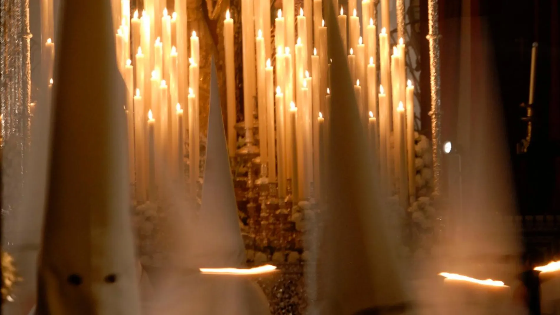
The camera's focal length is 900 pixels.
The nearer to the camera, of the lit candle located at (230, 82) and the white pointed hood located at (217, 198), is the white pointed hood.
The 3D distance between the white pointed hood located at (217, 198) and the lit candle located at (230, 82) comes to 0.8 m.
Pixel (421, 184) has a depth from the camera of 4.1 m.
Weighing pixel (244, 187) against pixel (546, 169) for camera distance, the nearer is pixel (244, 187).
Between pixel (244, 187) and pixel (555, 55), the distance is 2.0 m.
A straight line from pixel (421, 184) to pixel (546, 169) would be 1.1 m long.
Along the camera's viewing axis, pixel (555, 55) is 4.9 m out.
